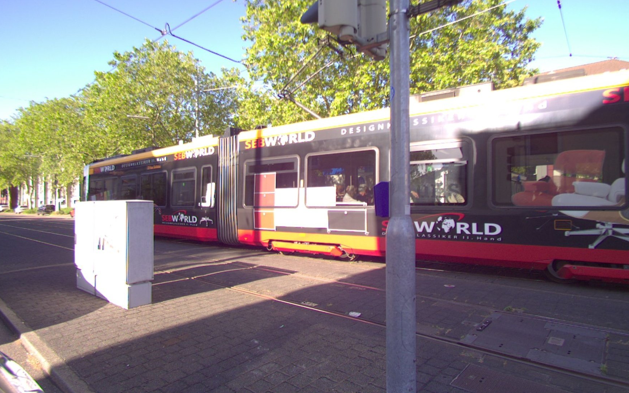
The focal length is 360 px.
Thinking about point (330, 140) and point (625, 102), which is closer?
point (625, 102)

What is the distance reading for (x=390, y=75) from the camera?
76.5 inches

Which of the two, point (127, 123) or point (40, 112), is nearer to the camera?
point (127, 123)

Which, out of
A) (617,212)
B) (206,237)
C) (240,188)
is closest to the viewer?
(617,212)

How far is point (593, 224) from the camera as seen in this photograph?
5.51 m

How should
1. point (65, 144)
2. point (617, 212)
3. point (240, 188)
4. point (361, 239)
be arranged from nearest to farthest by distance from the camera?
point (617, 212)
point (361, 239)
point (240, 188)
point (65, 144)

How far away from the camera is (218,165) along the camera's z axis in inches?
407

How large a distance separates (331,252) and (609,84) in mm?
5560

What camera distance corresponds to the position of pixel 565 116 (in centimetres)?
582

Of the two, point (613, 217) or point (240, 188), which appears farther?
point (240, 188)

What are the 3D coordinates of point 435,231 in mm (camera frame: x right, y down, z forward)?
(2280, 639, 6864)

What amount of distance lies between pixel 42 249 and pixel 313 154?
365 inches

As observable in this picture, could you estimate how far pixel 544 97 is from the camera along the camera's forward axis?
19.6 ft

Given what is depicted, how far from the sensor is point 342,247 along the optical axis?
7896mm

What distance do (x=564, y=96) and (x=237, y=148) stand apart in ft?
24.2

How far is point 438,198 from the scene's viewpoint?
7848mm

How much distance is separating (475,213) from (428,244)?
101 cm

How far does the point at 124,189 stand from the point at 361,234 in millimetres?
10853

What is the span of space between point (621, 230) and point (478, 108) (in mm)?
2755

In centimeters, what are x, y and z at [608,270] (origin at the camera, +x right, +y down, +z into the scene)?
(431, 105, 541)

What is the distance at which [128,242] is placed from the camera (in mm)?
4591

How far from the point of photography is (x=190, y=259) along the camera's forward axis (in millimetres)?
11151

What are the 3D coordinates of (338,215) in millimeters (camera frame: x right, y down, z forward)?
(518, 412, 7950)
